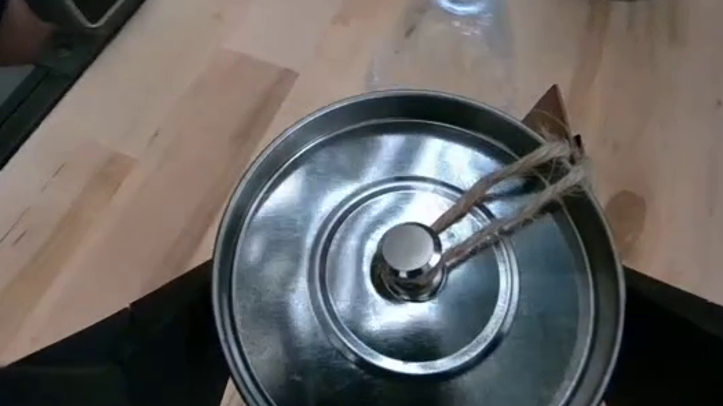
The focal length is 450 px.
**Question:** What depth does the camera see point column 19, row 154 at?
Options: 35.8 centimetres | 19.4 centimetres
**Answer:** 19.4 centimetres

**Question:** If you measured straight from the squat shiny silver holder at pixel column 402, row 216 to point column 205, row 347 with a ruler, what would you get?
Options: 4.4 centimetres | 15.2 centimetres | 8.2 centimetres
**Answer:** 4.4 centimetres

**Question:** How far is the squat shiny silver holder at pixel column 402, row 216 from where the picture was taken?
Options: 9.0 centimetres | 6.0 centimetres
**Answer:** 9.0 centimetres

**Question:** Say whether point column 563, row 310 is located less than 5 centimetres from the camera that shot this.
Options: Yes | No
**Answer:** No

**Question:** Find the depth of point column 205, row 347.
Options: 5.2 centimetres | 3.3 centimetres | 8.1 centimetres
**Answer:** 8.1 centimetres

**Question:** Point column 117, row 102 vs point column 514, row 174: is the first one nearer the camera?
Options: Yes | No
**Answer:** No

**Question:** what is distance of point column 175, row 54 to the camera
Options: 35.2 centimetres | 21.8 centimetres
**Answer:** 21.8 centimetres

